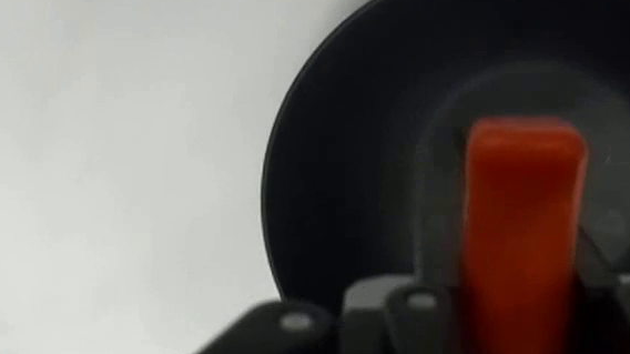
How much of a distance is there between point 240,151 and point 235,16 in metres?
0.06

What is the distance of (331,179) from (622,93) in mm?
123

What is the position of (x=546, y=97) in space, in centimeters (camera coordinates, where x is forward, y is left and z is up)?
(33.6, -9.6, 3.3)

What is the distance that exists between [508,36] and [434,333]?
0.752ft

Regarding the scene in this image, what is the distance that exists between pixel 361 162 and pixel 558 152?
0.717 ft

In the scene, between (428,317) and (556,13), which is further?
(556,13)

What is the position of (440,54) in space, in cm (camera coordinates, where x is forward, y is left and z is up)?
(33.4, -5.2, 4.9)

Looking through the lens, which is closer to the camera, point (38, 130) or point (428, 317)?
point (428, 317)

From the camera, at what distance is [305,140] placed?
1.087ft

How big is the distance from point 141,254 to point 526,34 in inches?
9.07

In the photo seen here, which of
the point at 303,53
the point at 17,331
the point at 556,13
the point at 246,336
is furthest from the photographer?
the point at 17,331

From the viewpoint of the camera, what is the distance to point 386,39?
32.1cm

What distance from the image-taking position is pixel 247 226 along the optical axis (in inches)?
16.13

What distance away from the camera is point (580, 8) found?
0.993ft

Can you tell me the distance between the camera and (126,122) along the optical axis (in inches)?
16.63

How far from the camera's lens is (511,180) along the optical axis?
13.2 centimetres

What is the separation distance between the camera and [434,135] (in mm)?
352

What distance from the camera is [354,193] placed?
349 millimetres

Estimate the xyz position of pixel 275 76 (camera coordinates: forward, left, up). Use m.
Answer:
(0.390, 0.018, 0.047)

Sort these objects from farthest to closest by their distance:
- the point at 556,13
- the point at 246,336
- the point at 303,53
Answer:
the point at 303,53 > the point at 556,13 > the point at 246,336

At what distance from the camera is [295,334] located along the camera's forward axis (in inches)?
4.64

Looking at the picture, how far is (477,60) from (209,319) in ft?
0.64
